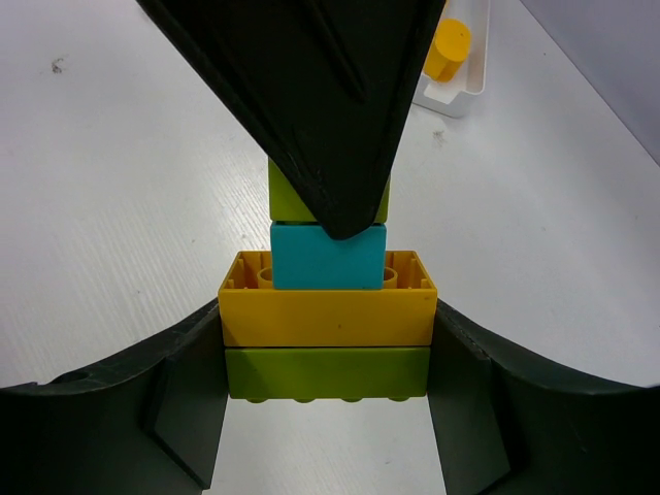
Query: Quick check: how far is the point at (152, 31) from the point at (231, 131), in meters? No need to be exact.
Result: 0.13 metres
Query: Camera distance of the point at (160, 212), in meters? No need to be exact.
Result: 0.32 metres
Query: How far into the scene is the point at (377, 105), counting from the camera, in meters? No need to be exact.
Result: 0.09 metres
Query: Of the point at (152, 31) and the point at (202, 469), which lies nearer to the camera?
Result: The point at (202, 469)
Query: Need depth of the point at (231, 131) from the camera. Use meters. No need to be exact.
Result: 0.36 metres
